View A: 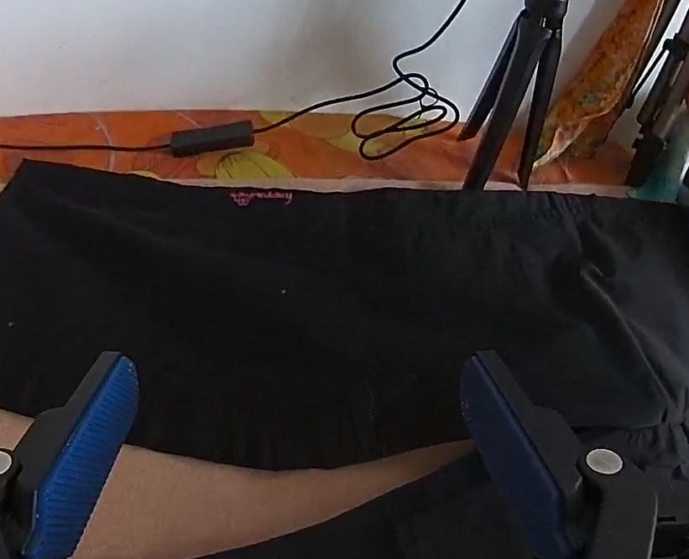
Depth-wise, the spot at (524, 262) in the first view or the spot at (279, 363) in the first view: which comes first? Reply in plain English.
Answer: Between the spot at (279, 363) in the first view and the spot at (524, 262) in the first view, the nearer to the camera turns out to be the spot at (279, 363) in the first view.
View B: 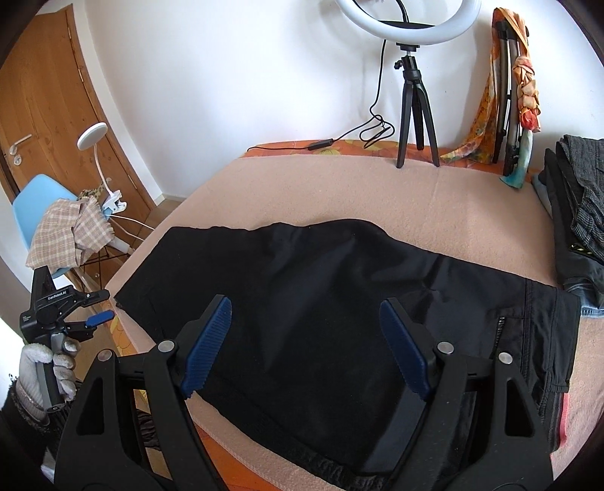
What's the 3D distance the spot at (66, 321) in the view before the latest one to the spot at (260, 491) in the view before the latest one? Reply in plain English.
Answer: The straight-line distance between the spot at (66, 321) in the view before the latest one and the spot at (260, 491) in the view before the latest one is 15.2 cm.
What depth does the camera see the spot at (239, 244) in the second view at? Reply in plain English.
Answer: The scene depth at the spot at (239, 244) in the second view is 33.0 cm.
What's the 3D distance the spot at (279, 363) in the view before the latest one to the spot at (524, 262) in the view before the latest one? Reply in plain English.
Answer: Taking depth into account, the spot at (279, 363) in the view before the latest one and the spot at (524, 262) in the view before the latest one are 19.6 cm apart.
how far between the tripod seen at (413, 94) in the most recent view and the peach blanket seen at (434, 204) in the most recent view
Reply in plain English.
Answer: Measured in 3D, the distance from the tripod seen at (413, 94) in the most recent view to the peach blanket seen at (434, 204) in the most recent view is 19.3 cm.
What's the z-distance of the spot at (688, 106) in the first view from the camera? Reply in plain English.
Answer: The camera is separated from the spot at (688, 106) in the first view by 38.9 cm.
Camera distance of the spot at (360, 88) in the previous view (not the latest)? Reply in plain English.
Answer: The z-distance from the camera to the spot at (360, 88) in the previous view (not the latest) is 44.0 cm.
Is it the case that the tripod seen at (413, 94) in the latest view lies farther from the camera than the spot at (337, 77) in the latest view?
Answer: no
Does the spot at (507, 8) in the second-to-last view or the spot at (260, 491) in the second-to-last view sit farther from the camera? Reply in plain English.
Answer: Between the spot at (507, 8) in the second-to-last view and the spot at (260, 491) in the second-to-last view, the object deeper in the scene is the spot at (507, 8) in the second-to-last view.
